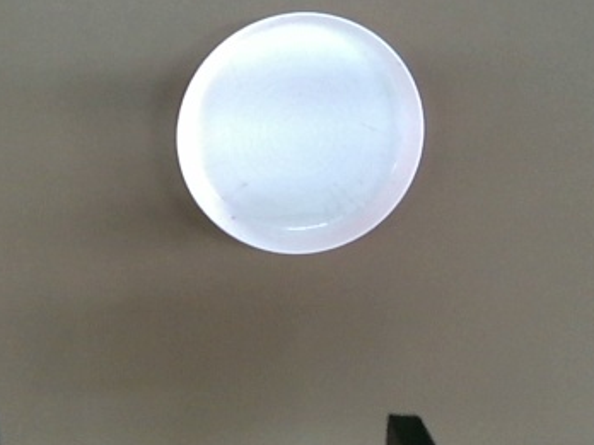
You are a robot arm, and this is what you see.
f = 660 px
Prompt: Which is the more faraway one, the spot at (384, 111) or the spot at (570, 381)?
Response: Probably the spot at (570, 381).

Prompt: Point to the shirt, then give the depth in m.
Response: I don't see any shirt in this image.

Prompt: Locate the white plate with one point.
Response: (301, 132)

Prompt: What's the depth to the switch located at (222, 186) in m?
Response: I'd need a view that shows the switch, and this one doesn't.

